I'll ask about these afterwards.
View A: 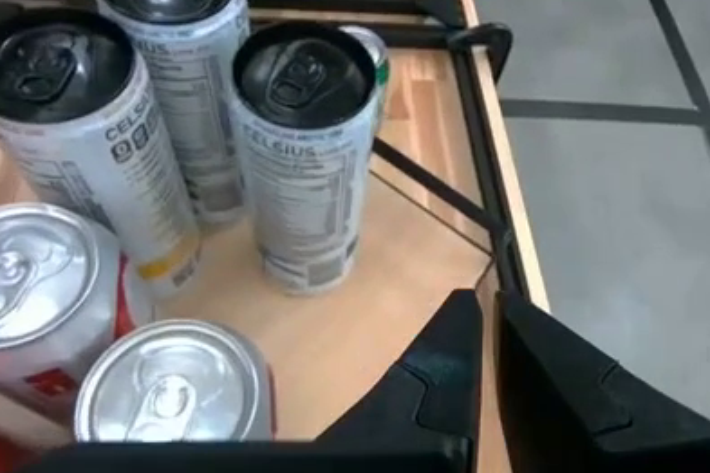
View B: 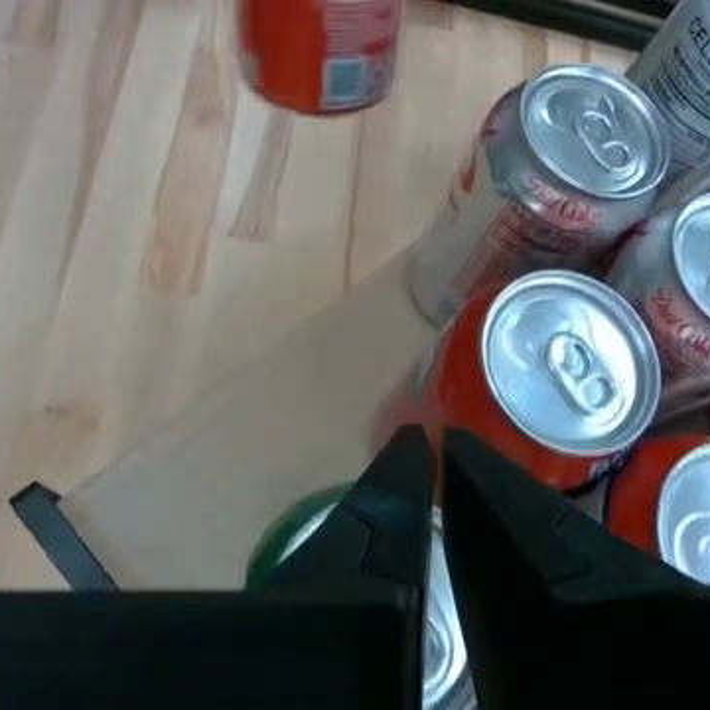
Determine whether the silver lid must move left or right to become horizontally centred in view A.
right
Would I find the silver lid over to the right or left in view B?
right
